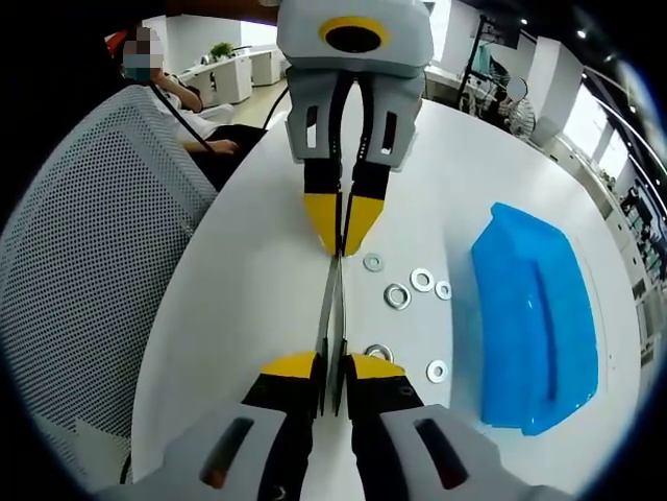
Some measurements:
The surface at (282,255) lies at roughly 16 cm from the camera.
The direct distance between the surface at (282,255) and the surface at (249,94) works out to 361 cm.
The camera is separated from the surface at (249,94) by 250 cm.
